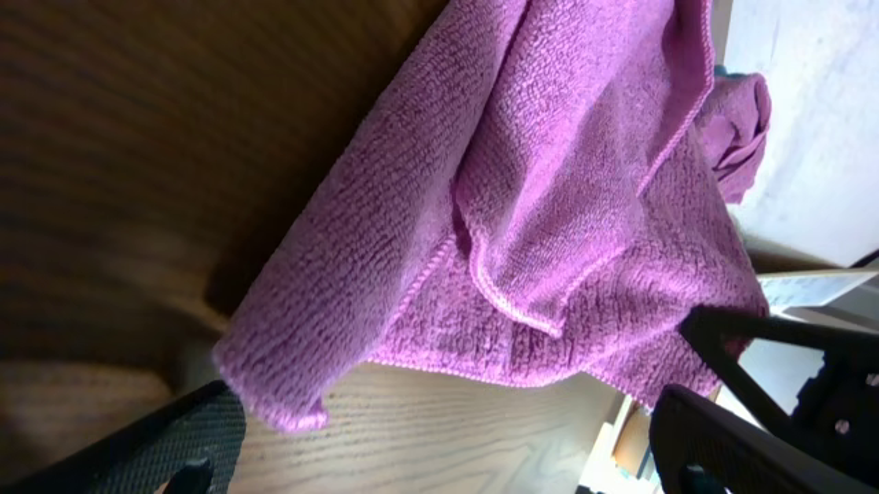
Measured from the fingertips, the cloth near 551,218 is 9cm away.
